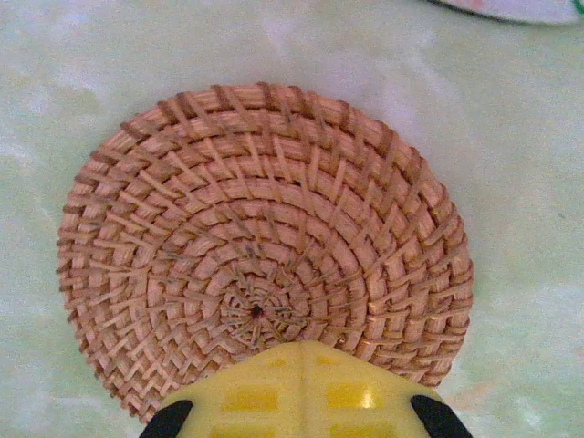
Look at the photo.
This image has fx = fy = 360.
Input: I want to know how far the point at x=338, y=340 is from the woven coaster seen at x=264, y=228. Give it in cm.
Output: 3.4 cm
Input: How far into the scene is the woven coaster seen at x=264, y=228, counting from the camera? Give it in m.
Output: 0.083 m
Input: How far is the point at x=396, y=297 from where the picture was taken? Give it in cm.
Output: 8.5 cm
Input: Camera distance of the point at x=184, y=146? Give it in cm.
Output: 7.9 cm
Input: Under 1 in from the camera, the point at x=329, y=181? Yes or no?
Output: no
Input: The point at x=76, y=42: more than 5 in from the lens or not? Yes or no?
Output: no
